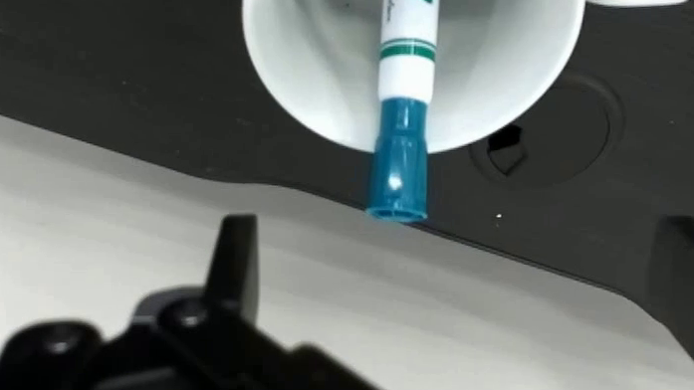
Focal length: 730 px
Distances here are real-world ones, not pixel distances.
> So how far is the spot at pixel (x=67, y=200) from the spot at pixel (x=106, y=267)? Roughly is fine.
Going straight from the spot at pixel (x=67, y=200) to the spot at pixel (x=106, y=267) covers 5 centimetres.
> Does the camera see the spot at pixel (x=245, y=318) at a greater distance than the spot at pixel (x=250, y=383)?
yes
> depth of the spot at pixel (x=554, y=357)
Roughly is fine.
The z-distance from the camera to the spot at pixel (x=554, y=357) is 50 centimetres.
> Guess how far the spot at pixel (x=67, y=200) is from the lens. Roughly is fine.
The distance between the camera and the spot at pixel (x=67, y=200) comes out to 41 centimetres.
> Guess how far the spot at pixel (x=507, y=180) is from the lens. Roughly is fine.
The distance between the lens and the spot at pixel (x=507, y=180) is 37 centimetres.
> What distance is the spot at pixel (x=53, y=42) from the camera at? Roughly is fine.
The distance from the camera to the spot at pixel (x=53, y=42) is 30 centimetres.
